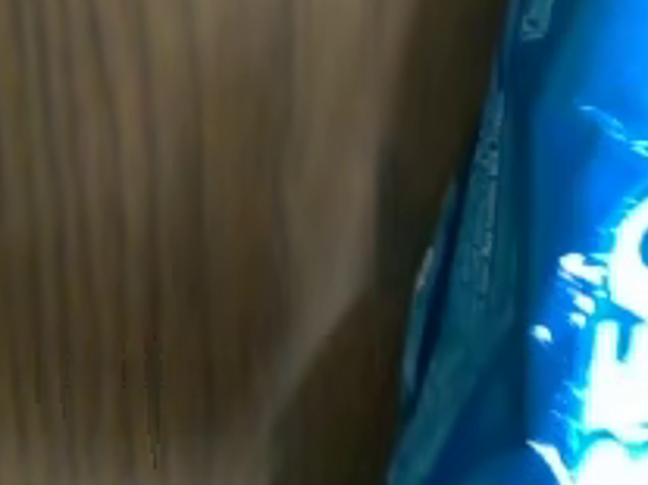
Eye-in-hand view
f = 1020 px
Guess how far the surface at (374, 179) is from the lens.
That's 18.2 cm.
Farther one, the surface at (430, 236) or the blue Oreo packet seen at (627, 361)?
My answer is the surface at (430, 236).
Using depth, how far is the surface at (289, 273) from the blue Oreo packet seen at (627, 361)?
Somewhere around 6.3 cm.
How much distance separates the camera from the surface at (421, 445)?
Its depth is about 15.8 cm.
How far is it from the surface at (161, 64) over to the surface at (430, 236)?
It comes to 5.7 cm.
